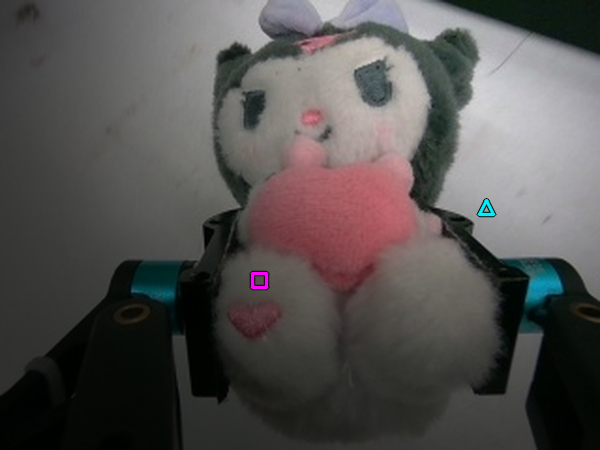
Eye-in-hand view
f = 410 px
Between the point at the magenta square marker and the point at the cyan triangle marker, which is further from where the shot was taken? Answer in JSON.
{"answer": "point at the cyan triangle marker"}
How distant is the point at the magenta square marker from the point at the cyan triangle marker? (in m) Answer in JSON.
{"answer_m": 0.140}
